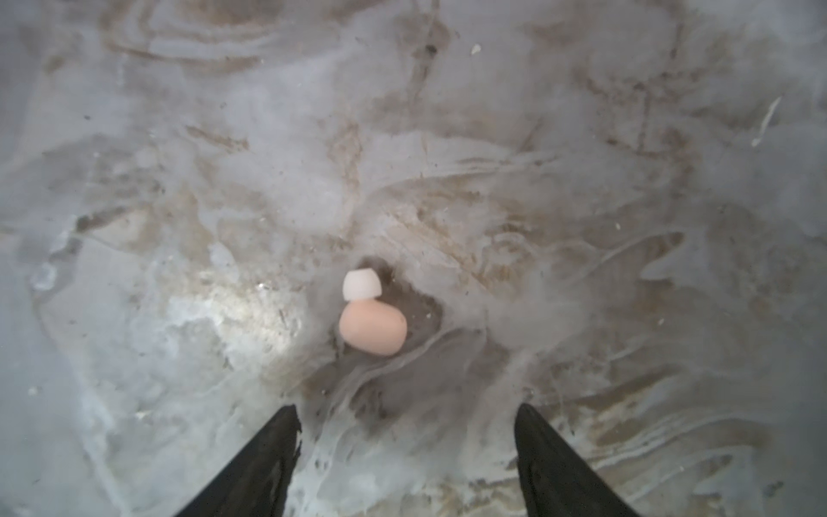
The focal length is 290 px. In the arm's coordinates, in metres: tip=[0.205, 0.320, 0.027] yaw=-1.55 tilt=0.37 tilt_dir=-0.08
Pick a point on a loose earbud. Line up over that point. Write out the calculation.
Loose earbud: at (373, 328)
Where the gripper would land: (403, 400)
Offset right in the picture ≈ -0.010 m
Offset up in the picture ≈ 0.026 m
Picture right, in the arm's axes = (cos(yaw), sin(yaw)) = (cos(-1.55), sin(-1.55)) = (0.021, -1.000)
Picture up, in the arm's axes = (-sin(yaw), cos(yaw)) = (1.000, 0.021)
Move = offset right × picture right + offset up × picture up = -0.010 × (0.021, -1.000) + 0.026 × (1.000, 0.021) = (0.026, 0.011) m
Goal = tip + move = (0.205, 0.320) + (0.026, 0.011) = (0.231, 0.331) m
Length of the move = √(0.026² + 0.011²) = 0.028 m
Lined up already (within 0.02 m)? 0.028 ≥ 0.02, so no
